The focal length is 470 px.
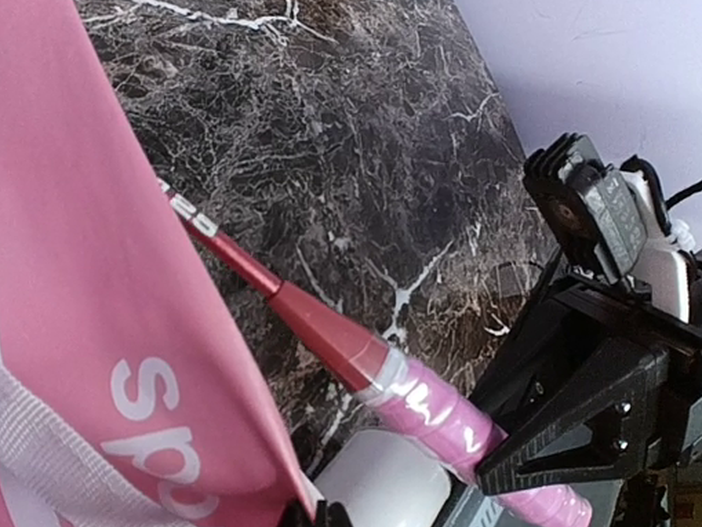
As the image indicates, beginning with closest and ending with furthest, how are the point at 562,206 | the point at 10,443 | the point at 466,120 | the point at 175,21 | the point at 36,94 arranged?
the point at 10,443
the point at 36,94
the point at 562,206
the point at 175,21
the point at 466,120

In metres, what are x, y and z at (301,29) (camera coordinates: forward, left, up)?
(0.323, 0.034, 0.174)

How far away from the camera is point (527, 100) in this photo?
26.69 inches

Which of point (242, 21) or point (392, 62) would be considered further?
point (392, 62)

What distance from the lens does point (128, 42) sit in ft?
0.699

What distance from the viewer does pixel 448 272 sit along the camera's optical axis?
39.8 centimetres

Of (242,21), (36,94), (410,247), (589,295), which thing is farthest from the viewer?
(410,247)

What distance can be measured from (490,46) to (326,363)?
0.686 meters

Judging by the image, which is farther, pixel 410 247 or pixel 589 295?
pixel 410 247

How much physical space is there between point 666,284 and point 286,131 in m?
0.227

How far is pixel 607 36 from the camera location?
1.874 feet

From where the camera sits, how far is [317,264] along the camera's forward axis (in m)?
0.282

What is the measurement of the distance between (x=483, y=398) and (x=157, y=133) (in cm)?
19.9

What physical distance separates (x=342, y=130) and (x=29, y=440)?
28.2 cm

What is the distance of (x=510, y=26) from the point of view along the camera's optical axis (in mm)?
644

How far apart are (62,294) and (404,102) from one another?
1.162 ft

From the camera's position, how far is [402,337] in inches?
12.96

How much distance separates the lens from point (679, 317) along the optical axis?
166 mm

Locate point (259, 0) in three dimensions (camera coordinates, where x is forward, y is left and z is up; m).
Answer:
(0.297, 0.061, 0.187)

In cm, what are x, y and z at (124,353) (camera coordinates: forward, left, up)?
(11.6, 6.1, -2.4)

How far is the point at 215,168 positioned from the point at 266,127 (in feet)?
0.167

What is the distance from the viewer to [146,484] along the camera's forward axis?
0.108 meters

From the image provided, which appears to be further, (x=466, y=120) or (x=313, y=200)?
(x=466, y=120)
